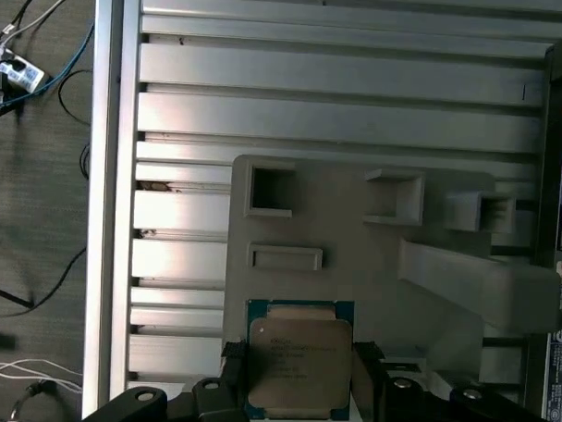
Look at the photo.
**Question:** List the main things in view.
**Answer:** Computer processor, black gripper, grey fixture, slatted metal surface, cables

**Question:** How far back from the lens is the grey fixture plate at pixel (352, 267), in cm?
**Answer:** 29.8 cm

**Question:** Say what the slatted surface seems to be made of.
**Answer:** It seems to be made of bare, silvery metal, probably aluminium.

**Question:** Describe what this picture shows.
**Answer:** A black gripper at the bottom of the view is at a computer processor, with a grey fixture on a slatted metal surface beyond it and loose cables off to the left.

